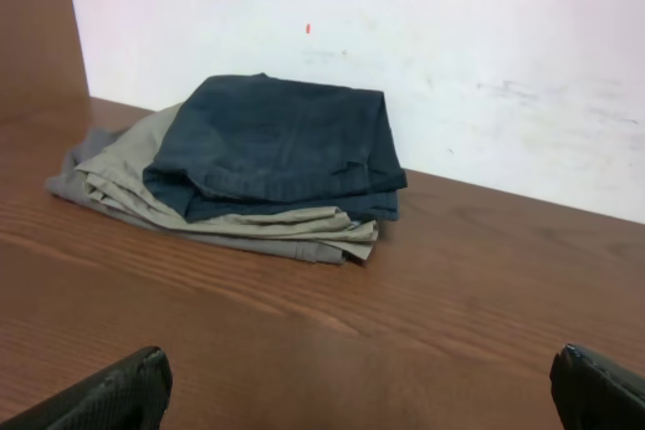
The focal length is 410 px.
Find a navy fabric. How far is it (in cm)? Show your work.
Location: (279, 144)
Endpoints: (159, 148), (393, 146)
Apparent span = sqrt((393 - 159)^2 + (148 - 146)^2) = 234 px
Real span: about 24.5 cm
Depth = focal length * real span / apparent span = 410 * 24.5 / 234 = 42.9 cm
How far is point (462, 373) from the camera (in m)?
0.30
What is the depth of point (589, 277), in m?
0.44
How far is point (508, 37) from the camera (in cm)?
50.0
